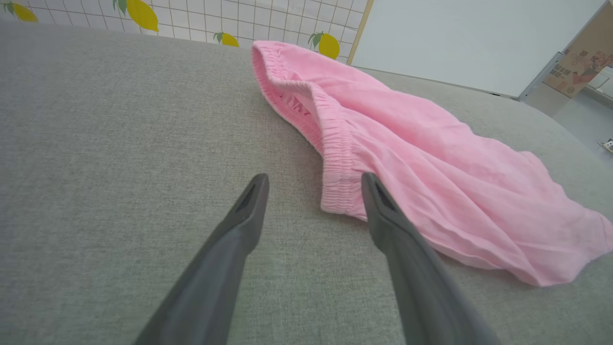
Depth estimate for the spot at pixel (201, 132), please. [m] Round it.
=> 0.19 meters
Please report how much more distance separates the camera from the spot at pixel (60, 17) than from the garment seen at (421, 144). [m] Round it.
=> 0.45 meters
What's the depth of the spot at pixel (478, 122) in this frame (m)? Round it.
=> 0.32 meters
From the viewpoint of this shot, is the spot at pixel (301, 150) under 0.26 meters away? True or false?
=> True
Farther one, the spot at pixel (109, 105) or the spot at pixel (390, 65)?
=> The spot at pixel (390, 65)
